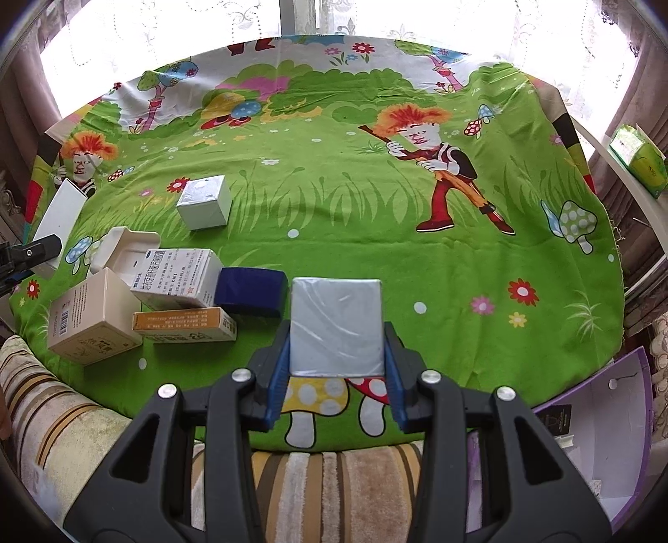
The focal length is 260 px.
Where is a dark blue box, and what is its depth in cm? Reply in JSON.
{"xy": [251, 290], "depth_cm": 16.7}
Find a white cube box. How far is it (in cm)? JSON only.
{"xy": [205, 202], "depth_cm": 20.6}
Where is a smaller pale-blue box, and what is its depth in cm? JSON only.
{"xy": [337, 322], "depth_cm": 10.5}
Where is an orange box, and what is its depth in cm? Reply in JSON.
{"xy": [184, 324], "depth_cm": 14.4}
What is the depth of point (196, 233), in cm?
22.8
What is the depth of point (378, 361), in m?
0.10
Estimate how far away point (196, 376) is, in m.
0.15
